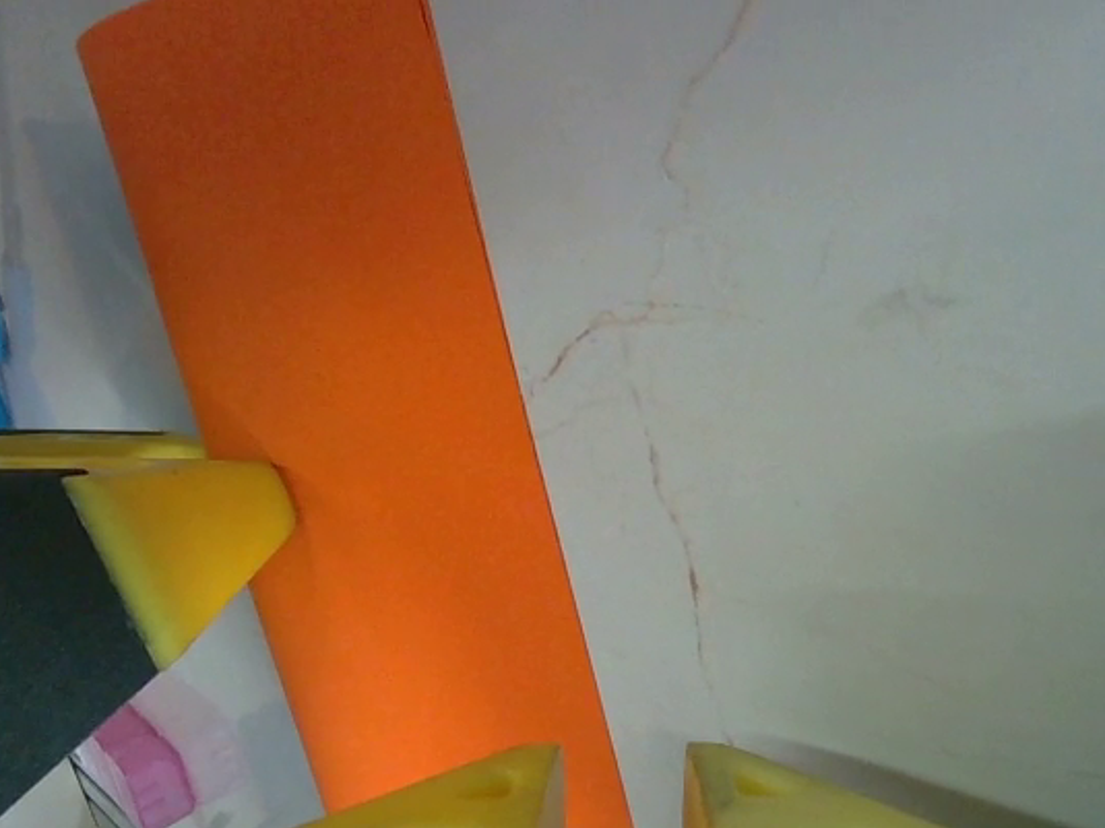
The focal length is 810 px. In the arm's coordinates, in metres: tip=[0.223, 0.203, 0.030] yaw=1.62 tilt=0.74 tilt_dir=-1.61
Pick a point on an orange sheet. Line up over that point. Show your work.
Orange sheet: pixel (283, 141)
Where the gripper would land: (728, 703)
Error right in the image ≈ -0.091 m
Error up in the image ≈ 0.069 m
Image right, in the arm's axes = (cos(yaw), sin(yaw)) = (cos(1.62), sin(1.62)) = (-0.049, 0.999)
Image up, in the arm's axes = (-sin(yaw), cos(yaw)) = (-0.999, -0.049)
Move = error right × image right + error up × image up = -0.091 × (-0.049, 0.999) + 0.069 × (-0.999, -0.049) = (-0.064, -0.094) m
Goal = tip + move = (0.223, 0.203) + (-0.064, -0.094) = (0.159, 0.109) m
Distance to move = √((-0.064)² + (-0.094)²) = 0.114 m
Lined up to begin with (within 0.02 m)? 0.114 ≥ 0.02, so no
